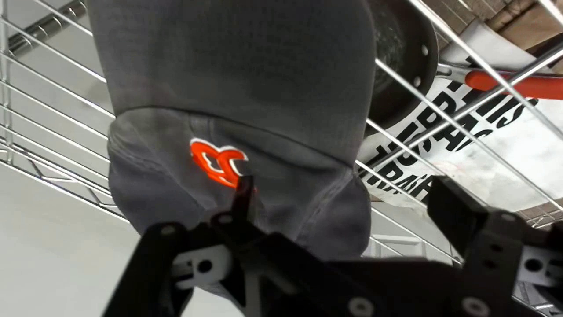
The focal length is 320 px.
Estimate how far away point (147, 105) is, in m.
0.168
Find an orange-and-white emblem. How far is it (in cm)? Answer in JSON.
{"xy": [220, 160], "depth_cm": 16.8}
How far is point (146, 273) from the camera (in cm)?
8.8
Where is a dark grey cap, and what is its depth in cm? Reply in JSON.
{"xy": [237, 66], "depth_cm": 14.2}
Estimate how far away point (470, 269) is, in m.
0.082
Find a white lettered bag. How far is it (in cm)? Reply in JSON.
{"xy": [475, 136], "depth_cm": 47.3}
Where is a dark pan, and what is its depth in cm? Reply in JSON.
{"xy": [400, 53], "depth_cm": 46.4}
